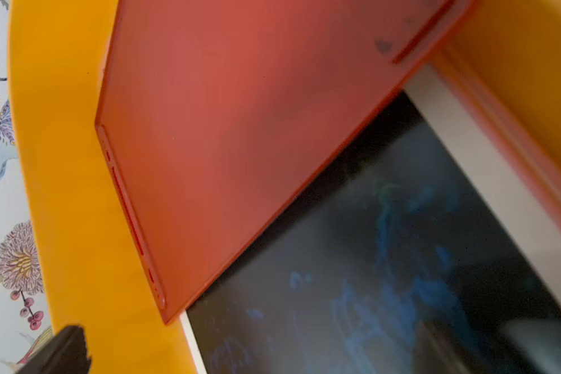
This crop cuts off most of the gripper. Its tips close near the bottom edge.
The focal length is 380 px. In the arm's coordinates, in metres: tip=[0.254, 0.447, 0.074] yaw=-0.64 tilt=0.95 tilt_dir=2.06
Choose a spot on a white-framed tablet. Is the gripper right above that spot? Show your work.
White-framed tablet: at (360, 311)
Where the gripper would land: (351, 300)
Error right in the image ≈ 0.003 m
Error up in the image ≈ -0.003 m
Image right, in the arm's axes = (cos(yaw), sin(yaw)) = (cos(-0.64), sin(-0.64)) = (0.802, -0.597)
Image up, in the arm's axes = (-sin(yaw), cos(yaw)) = (0.597, 0.802)
Move = error right · image right + error up · image up = 0.003 · (0.802, -0.597) + (-0.003) · (0.597, 0.802) = (0.001, -0.004) m
Target = tip + move = (0.254, 0.447) + (0.001, -0.004) = (0.255, 0.443) m
Distance to move = √(0.001² + (-0.004)²) = 0.004 m
Lined up (within 0.02 m)? 0.004 < 0.02, so yes
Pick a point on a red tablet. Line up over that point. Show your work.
Red tablet: at (260, 49)
Where the gripper would land: (351, 300)
Error right in the image ≈ -0.029 m
Error up in the image ≈ 0.076 m
Image right, in the arm's axes = (cos(yaw), sin(yaw)) = (cos(-0.64), sin(-0.64)) = (0.802, -0.597)
Image up, in the arm's axes = (-sin(yaw), cos(yaw)) = (0.597, 0.802)
Move = error right · image right + error up · image up = -0.029 · (0.802, -0.597) + 0.076 · (0.597, 0.802) = (0.022, 0.078) m
Target = tip + move = (0.254, 0.447) + (0.022, 0.078) = (0.276, 0.525) m
Distance to move = √(0.022² + 0.078²) = 0.081 m
Already lined up (within 0.02 m)? 0.081 ≥ 0.02, so no
